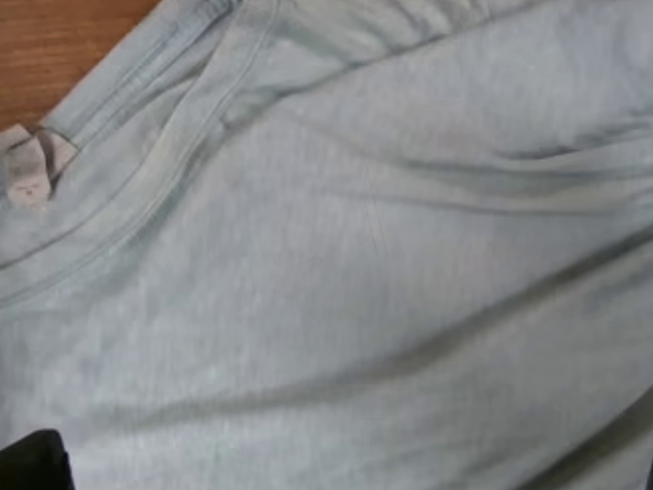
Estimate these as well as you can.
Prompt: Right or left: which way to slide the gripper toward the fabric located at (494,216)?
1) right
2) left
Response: 1

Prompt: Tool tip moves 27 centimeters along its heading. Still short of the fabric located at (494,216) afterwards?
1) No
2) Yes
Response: 1

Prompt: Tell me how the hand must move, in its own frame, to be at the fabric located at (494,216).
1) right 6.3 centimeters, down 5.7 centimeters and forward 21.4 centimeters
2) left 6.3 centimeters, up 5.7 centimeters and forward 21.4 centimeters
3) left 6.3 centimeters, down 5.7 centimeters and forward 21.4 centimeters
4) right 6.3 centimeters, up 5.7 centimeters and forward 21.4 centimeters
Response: 1

